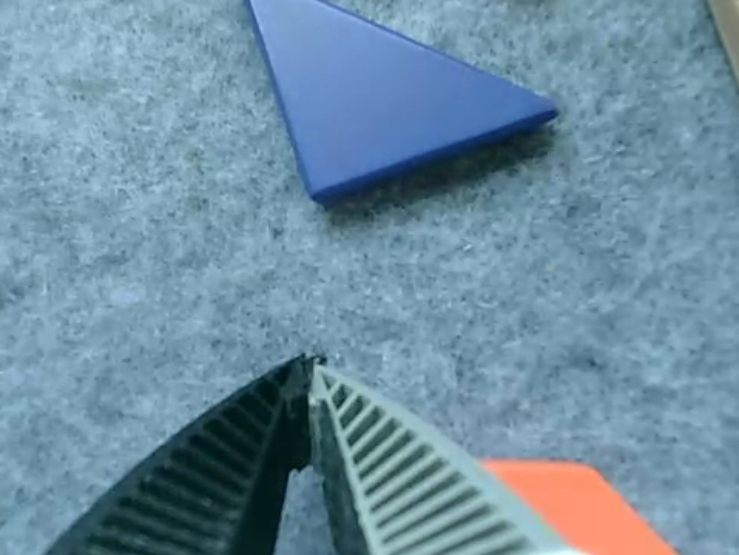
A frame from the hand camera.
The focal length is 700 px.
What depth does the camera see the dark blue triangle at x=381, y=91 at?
0.124 m.
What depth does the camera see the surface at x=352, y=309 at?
0.132 m.
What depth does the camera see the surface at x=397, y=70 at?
0.124 m.
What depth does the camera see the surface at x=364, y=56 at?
0.125 m.
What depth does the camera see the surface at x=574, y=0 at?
0.131 m.
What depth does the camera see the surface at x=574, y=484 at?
0.118 m.
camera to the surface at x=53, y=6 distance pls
0.141 m, roughly.
